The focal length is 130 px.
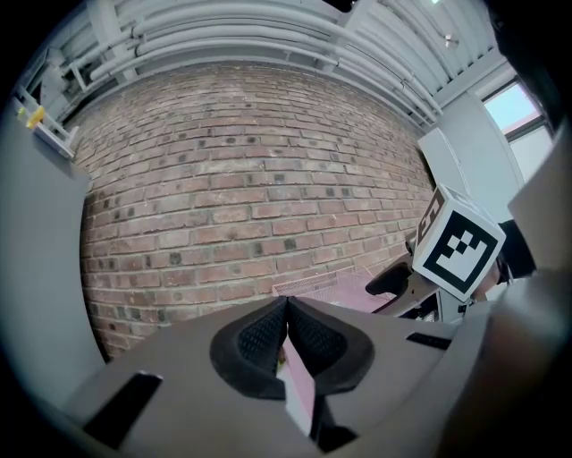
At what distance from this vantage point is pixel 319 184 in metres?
0.512

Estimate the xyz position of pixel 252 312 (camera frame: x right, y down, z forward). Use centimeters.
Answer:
(-2.2, 5.3, 7.7)

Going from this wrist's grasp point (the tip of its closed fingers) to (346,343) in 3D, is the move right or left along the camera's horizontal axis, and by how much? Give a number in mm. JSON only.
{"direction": "right", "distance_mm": 20}

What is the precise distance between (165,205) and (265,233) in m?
0.351

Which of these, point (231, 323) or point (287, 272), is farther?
point (287, 272)

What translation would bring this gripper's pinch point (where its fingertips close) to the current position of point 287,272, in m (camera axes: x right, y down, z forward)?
(-0.004, 0.084, 0.311)

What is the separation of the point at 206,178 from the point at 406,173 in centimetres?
119.9

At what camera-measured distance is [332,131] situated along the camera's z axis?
0.593m

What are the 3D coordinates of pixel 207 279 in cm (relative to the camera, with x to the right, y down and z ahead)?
(-23.4, 14.9, 35.8)

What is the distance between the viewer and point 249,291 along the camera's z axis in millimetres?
383

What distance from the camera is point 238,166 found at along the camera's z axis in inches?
17.18

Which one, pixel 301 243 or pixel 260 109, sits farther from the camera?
pixel 260 109

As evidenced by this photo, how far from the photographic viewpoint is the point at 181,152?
0.391 m

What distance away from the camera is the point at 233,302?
0.365m

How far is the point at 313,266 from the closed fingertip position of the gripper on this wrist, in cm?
35.5

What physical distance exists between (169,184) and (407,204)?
1.207 meters

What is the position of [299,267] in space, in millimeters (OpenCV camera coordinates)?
(45, 126, 434)

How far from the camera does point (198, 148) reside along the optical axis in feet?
1.345

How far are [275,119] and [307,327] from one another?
28.47 inches

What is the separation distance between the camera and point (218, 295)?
358mm

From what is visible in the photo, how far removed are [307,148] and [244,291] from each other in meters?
0.600

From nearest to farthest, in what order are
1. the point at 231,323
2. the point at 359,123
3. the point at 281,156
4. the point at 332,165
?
the point at 231,323 → the point at 281,156 → the point at 332,165 → the point at 359,123

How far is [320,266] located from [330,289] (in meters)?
0.093

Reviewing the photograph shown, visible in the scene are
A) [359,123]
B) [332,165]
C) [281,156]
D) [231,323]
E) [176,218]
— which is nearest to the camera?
[231,323]

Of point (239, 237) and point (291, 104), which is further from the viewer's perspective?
point (291, 104)

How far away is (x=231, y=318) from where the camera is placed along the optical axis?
2.73 inches

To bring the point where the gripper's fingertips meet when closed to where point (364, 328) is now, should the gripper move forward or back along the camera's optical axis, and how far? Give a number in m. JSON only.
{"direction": "back", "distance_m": 0.055}
